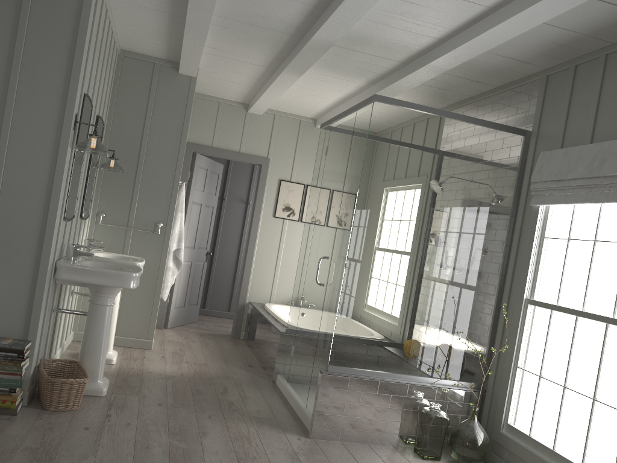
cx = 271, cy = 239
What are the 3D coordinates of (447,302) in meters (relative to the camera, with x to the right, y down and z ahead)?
(1.26, 0.44, 3.78)

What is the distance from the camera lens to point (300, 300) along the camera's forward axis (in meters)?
4.52

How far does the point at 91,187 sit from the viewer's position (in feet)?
15.1

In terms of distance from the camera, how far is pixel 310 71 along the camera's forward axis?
4699mm

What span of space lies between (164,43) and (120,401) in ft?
9.74

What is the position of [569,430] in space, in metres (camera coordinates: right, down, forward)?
(1.72, 1.10, 3.08)

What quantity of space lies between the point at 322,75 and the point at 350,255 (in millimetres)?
1935

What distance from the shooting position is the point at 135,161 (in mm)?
5090

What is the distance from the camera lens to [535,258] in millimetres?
3594

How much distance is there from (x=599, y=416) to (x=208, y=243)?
4915 millimetres

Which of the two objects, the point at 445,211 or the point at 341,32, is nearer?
the point at 341,32

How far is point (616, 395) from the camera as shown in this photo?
2.82m

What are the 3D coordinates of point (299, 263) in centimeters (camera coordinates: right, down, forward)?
(25, 21, 473)

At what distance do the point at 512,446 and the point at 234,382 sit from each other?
219 cm

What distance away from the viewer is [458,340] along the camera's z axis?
3.81 m

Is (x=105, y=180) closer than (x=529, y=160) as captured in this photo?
No

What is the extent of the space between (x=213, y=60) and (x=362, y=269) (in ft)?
8.14

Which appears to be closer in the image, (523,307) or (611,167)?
(611,167)

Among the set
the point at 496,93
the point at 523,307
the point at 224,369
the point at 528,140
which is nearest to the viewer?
the point at 523,307

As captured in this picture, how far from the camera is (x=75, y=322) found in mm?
5030

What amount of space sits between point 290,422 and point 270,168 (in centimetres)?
336

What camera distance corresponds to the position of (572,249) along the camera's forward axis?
332cm

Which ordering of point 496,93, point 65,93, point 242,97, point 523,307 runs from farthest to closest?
point 242,97
point 496,93
point 523,307
point 65,93
